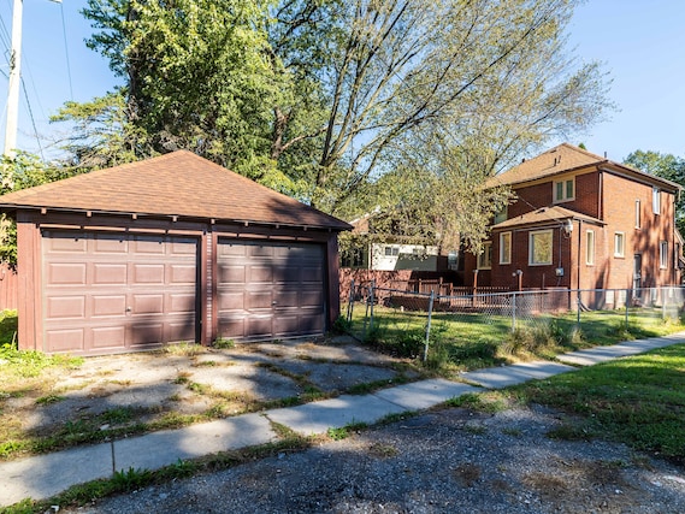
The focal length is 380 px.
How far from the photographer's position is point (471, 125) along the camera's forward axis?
13.0 m

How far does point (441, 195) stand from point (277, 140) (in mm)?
7509

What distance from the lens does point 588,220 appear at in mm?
17433

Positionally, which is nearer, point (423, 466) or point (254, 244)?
point (423, 466)

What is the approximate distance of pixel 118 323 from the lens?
787 centimetres

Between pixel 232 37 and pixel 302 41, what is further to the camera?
pixel 302 41

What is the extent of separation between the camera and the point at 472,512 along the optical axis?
2.86 m

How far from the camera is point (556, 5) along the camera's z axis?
11781 millimetres

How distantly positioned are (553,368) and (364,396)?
416cm

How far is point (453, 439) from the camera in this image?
4.15 meters

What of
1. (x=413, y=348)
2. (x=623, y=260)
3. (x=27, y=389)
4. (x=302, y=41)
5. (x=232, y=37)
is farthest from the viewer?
(x=623, y=260)

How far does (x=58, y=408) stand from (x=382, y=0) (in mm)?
13832

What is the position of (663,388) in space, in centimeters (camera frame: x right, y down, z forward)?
(488, 199, 571)

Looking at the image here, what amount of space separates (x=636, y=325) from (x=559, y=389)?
8218mm

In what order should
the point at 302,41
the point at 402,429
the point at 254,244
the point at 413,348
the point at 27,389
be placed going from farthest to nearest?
the point at 302,41 → the point at 254,244 → the point at 413,348 → the point at 27,389 → the point at 402,429

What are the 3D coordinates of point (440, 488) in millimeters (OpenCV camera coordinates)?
(818, 1933, 3197)

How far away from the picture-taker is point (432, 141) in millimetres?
13653

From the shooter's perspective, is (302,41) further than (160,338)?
Yes

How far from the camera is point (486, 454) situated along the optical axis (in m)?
3.80

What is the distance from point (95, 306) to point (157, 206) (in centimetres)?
230

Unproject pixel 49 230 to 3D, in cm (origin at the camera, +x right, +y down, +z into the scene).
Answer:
(-553, -50, 742)

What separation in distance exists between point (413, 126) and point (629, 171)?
515 inches

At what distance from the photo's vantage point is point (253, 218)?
350 inches
